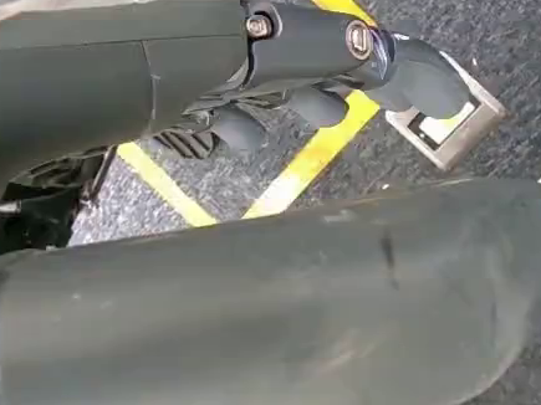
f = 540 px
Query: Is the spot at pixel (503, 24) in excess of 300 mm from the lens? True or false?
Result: true
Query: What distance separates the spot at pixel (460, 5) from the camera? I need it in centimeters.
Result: 67.8 cm
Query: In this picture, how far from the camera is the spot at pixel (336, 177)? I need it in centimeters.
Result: 86.7 cm
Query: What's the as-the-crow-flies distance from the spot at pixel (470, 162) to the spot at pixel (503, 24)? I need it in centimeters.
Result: 18.5 cm
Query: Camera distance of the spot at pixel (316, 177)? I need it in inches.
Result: 34.8 in
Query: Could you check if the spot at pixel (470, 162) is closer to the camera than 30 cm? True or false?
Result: false
